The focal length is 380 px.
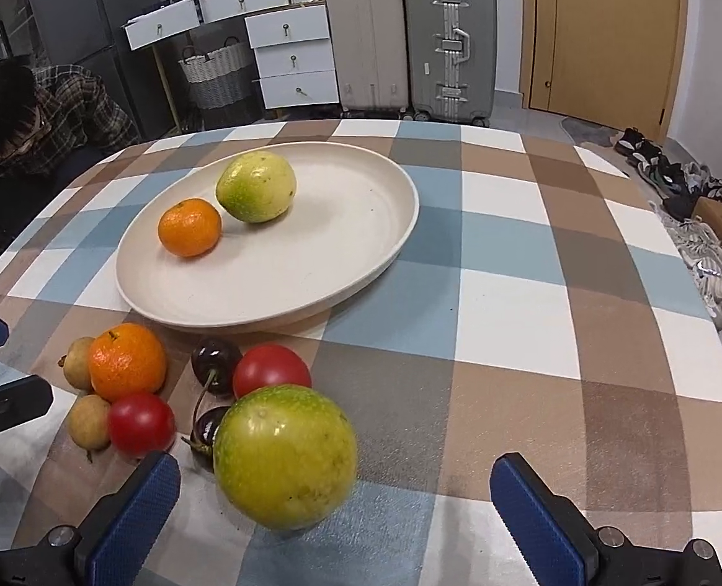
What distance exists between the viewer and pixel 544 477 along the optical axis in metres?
0.139

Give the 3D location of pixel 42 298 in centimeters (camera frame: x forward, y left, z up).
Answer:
(25.5, 28.4, 0.8)

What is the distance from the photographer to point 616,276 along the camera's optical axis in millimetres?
228

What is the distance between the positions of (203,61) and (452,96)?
1213mm

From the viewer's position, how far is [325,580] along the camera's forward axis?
0.115 meters

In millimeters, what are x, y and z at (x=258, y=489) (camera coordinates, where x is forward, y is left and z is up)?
(101, 31, -59)

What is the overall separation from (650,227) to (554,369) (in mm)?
218

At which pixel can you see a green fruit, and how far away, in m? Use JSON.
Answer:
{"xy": [255, 186], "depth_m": 0.251}

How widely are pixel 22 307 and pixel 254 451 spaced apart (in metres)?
0.323

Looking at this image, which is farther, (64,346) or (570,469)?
(64,346)

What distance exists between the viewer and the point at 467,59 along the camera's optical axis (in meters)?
1.387

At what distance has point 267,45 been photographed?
149.5 centimetres

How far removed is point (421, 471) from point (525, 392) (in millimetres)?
66

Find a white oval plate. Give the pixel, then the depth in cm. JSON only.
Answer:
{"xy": [348, 231], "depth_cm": 26.1}

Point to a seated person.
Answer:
[30, 127]

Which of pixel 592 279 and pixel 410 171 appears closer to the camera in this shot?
pixel 592 279

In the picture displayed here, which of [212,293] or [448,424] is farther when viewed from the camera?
[212,293]

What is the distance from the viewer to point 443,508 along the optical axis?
135mm

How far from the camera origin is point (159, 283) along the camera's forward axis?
0.236 m

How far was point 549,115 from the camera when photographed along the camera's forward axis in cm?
189.6
